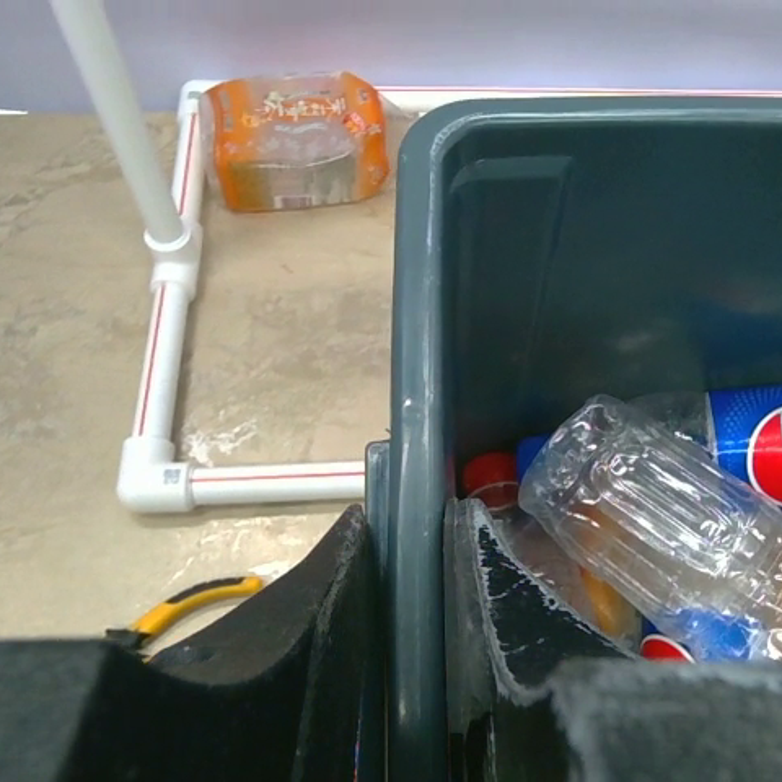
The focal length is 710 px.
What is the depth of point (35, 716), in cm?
3.1
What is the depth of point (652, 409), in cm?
30.5
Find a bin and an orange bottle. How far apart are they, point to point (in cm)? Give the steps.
Bin: at (417, 326), depth ≈ 15.9 cm
Orange bottle: at (295, 144), depth ≈ 56.8 cm
Gap in the image plane ≈ 22.3 cm
Depth gap = 56.8 - 15.9 = 40.9 cm
Distance = √(gap in the image plane² + depth gap²) = √(22.3² + 40.9²) = 46.6 cm
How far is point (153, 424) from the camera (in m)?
0.483
